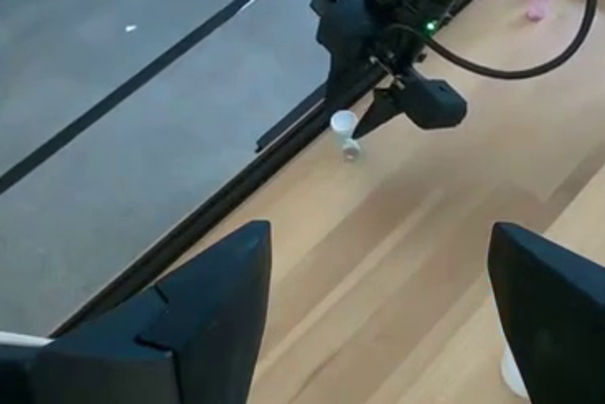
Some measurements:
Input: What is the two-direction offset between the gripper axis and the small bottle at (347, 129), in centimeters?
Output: right: 0.4 cm / down: 10.2 cm
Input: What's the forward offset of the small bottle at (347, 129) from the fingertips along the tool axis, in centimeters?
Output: 43.5 cm
